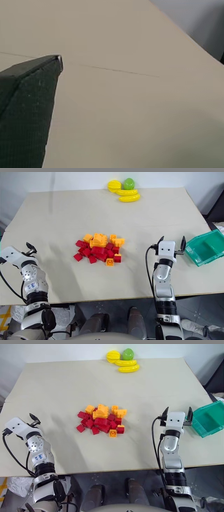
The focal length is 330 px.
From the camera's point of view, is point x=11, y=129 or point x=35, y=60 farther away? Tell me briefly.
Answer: Point x=35, y=60 is deeper.
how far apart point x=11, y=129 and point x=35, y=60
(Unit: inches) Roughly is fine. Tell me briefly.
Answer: About 1 inch apart.
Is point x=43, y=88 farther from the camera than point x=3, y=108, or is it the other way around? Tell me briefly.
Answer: Point x=43, y=88, I'd say.
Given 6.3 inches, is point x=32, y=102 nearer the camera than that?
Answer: Yes.
